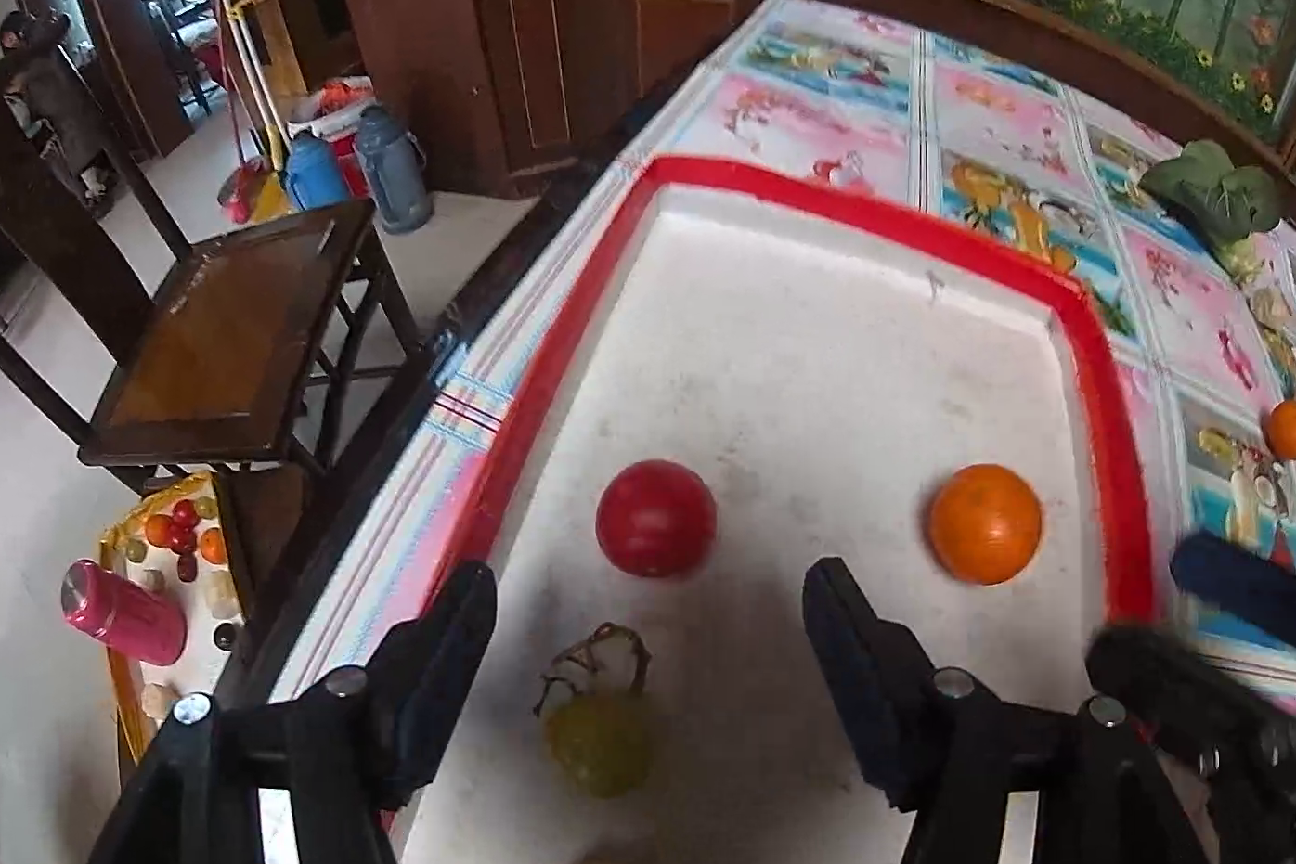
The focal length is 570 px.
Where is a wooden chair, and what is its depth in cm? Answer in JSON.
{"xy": [221, 336], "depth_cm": 57.4}
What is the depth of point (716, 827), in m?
0.12
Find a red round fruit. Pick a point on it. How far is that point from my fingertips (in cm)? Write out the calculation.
Where the fingertips would meet: pixel (646, 567), depth ≈ 13.1 cm
Red round fruit: pixel (656, 517), depth ≈ 13.8 cm
Ahead = object depth − fingertip depth = 13.8 − 13.1 = 0.7 cm
Right of the fingertips ≈ 0.3 cm
Down from the fingertips ≈ -1.1 cm
Total distance = √(ahead² + right² + down²) = √(0.7² + 0.3² + (-1.1)²) = 1.3 cm
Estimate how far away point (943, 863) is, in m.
0.04
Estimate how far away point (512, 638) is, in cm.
14.5
